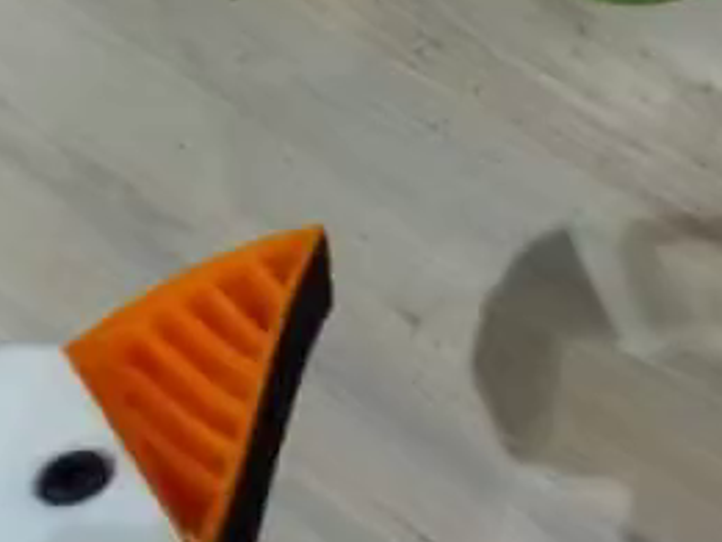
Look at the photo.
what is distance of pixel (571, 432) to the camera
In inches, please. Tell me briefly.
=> About 13 inches.
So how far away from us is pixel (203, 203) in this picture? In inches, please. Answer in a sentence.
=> It's 15 inches away.
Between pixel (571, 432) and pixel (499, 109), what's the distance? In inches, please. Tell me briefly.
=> 4 inches or so.
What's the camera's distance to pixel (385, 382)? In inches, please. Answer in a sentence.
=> It's 14 inches away.
